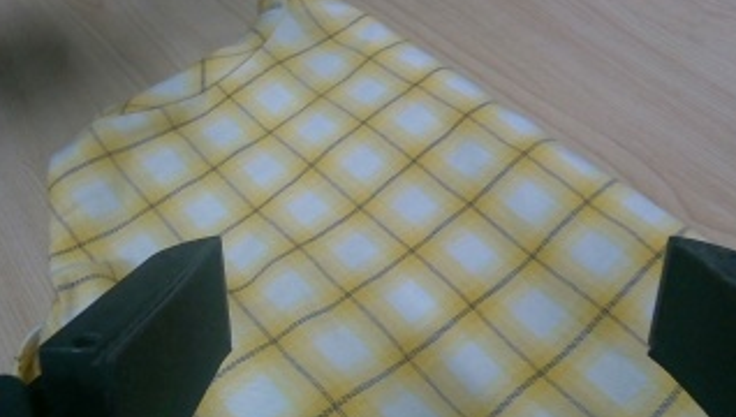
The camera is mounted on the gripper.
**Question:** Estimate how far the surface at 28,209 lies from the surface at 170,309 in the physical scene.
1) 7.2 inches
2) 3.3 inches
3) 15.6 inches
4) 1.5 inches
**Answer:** 1

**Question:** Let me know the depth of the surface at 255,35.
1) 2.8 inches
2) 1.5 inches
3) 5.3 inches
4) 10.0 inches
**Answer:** 4

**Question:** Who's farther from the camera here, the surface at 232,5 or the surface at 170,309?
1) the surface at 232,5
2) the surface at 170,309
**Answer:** 1

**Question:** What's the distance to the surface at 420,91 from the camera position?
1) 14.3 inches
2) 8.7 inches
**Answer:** 2

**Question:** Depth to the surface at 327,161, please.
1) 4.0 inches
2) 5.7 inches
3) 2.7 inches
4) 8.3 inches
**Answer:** 4

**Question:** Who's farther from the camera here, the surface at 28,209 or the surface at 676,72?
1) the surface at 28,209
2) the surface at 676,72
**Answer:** 2

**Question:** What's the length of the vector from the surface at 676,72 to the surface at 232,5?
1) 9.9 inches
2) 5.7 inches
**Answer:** 1

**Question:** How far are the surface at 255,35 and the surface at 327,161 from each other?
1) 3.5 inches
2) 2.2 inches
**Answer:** 1

